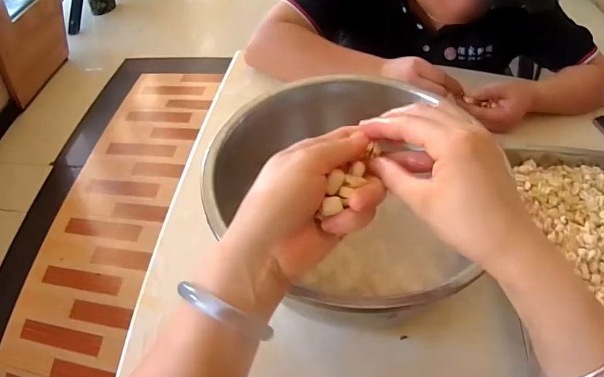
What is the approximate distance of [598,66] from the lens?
635 millimetres

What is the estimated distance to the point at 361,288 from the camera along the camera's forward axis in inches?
16.64

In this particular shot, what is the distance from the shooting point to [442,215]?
0.267 metres

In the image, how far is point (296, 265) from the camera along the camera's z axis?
29.4cm

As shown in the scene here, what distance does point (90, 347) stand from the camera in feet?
3.729

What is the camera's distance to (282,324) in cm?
43.3

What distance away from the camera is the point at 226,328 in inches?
10.74

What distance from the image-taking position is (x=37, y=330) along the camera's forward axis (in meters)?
1.155

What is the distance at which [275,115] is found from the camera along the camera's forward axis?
41.6cm
